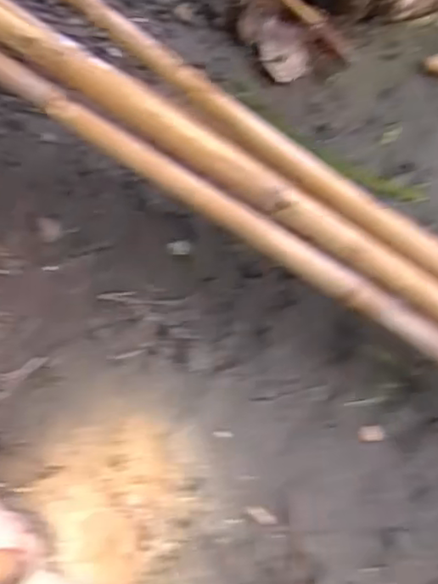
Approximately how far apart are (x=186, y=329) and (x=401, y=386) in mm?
278

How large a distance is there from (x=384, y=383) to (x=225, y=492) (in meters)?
0.248

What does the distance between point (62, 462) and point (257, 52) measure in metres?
0.823

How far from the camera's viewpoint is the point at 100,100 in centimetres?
77.5

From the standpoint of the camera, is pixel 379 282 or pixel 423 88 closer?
pixel 379 282

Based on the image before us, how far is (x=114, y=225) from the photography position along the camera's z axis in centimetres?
90.4

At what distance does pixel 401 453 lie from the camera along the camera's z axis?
0.785 meters

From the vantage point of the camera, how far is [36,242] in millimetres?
876

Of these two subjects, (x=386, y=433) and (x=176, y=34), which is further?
(x=176, y=34)

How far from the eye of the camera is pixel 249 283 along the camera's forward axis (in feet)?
2.913

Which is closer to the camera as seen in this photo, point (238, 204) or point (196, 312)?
point (238, 204)

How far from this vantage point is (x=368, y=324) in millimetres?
864

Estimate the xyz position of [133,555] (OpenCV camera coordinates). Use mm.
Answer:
(-89, 269, 683)

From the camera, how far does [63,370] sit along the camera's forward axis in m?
0.776

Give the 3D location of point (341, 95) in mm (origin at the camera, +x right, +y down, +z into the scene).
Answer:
(222, -356, 1155)

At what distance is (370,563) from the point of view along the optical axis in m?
0.713

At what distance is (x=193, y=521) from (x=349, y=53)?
3.007 ft

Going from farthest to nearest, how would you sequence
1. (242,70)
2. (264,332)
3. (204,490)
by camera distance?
(242,70) > (264,332) > (204,490)

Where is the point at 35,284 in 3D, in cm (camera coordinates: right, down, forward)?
(-24.3, -1.0, 84.0)

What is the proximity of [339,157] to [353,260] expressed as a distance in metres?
0.373

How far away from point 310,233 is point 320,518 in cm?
31.4

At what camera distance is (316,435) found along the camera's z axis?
0.782m

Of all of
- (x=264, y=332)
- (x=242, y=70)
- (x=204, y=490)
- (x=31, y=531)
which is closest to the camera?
(x=31, y=531)
